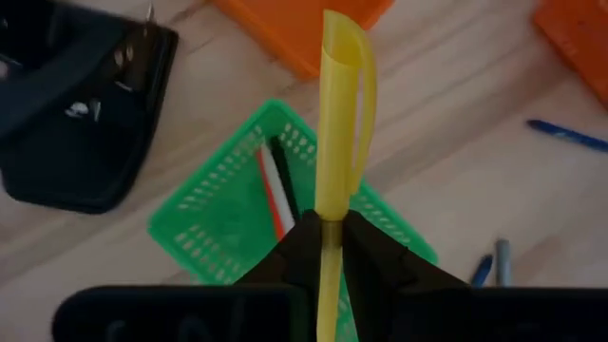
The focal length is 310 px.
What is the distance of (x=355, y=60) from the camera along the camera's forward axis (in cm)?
8.4

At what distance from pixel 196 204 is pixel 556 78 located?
0.335 metres

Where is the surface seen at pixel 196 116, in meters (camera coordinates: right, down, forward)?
(-0.086, -0.045, 0.240)

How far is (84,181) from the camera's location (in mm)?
218

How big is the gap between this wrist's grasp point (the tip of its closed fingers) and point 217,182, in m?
0.131

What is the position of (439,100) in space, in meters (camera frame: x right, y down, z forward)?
(0.116, -0.064, 0.267)

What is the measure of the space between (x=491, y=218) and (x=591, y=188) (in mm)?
105

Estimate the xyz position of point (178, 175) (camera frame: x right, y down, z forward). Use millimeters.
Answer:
(-99, 1, 236)

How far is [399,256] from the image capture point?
0.233 ft

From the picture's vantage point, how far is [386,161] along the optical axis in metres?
0.258

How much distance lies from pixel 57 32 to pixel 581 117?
43.7 cm

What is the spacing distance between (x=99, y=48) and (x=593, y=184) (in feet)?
1.326

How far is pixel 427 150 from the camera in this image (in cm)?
26.4

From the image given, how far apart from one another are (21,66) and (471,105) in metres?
0.340

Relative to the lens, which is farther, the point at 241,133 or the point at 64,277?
the point at 64,277

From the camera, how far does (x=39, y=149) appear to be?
8.47 inches

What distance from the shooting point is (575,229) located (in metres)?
0.279

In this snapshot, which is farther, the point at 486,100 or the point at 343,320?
the point at 486,100

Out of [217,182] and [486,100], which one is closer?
[217,182]

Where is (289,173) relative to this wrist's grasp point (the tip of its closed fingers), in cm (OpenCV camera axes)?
(-2.3, -1.9, 12.6)

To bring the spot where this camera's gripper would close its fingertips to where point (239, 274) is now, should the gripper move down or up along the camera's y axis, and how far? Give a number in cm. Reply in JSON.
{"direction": "down", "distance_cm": 5.5}

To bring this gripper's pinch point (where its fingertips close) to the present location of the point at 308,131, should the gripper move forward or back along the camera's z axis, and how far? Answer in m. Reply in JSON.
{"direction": "forward", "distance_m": 0.085}

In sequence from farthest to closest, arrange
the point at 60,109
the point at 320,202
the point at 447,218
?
the point at 447,218, the point at 60,109, the point at 320,202

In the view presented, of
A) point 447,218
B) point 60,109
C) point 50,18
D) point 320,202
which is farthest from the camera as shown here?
point 447,218

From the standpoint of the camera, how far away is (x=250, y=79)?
24.6 centimetres

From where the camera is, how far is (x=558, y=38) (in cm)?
27.4

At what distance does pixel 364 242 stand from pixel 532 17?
1.057ft
